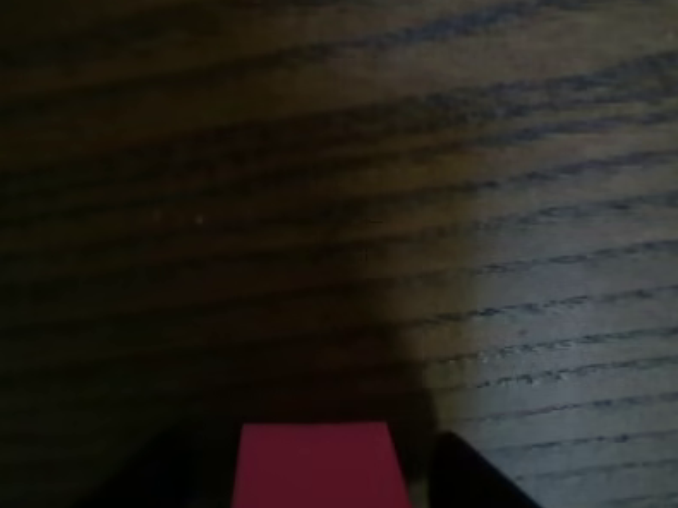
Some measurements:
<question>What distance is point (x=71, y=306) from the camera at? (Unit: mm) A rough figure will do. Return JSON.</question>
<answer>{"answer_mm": 90}</answer>
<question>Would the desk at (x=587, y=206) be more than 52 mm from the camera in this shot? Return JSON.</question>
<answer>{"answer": true}</answer>
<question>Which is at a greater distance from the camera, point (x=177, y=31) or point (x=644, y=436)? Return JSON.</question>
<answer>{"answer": "point (x=644, y=436)"}</answer>
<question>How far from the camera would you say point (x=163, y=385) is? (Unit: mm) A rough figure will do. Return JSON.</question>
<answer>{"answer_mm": 95}</answer>
